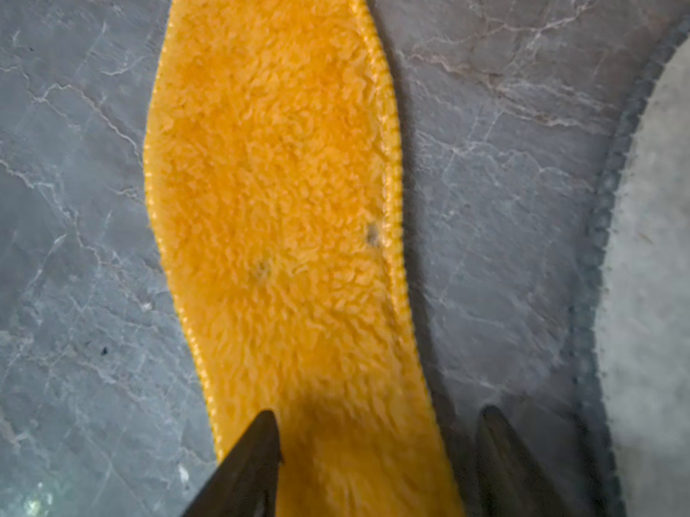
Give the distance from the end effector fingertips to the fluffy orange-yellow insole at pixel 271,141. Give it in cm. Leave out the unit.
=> 8
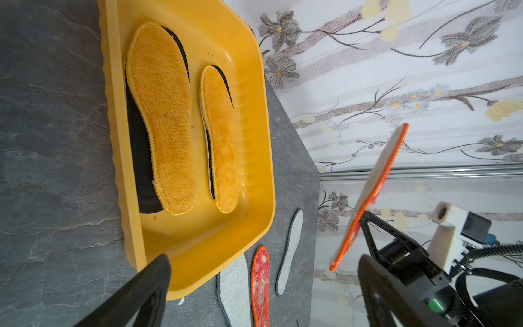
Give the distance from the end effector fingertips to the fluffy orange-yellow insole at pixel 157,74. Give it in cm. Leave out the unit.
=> 24
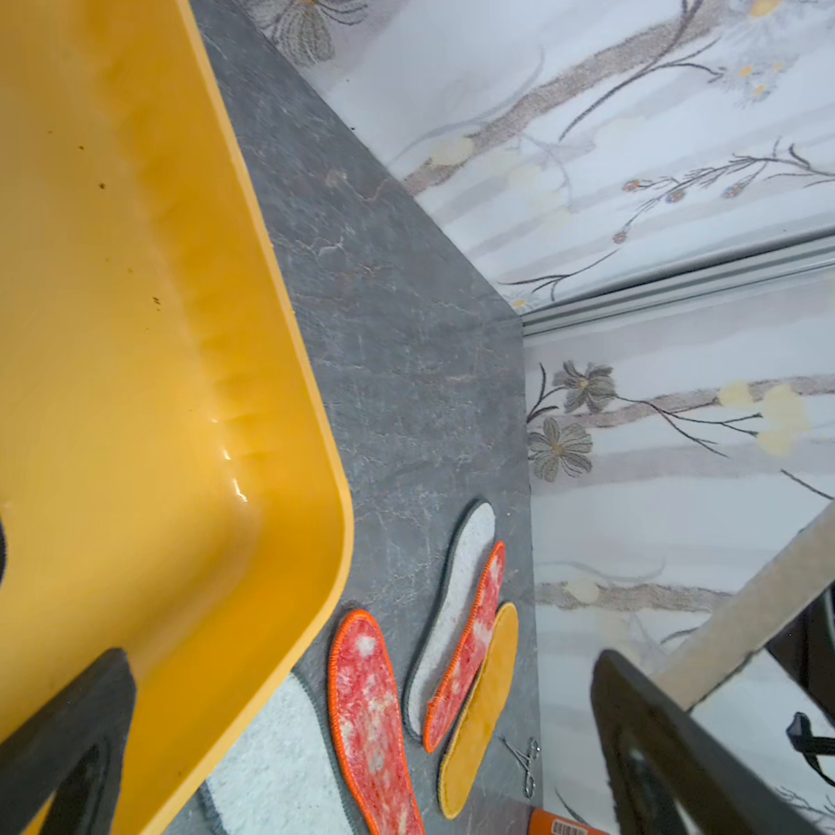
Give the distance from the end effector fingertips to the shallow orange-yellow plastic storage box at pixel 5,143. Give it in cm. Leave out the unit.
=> 24
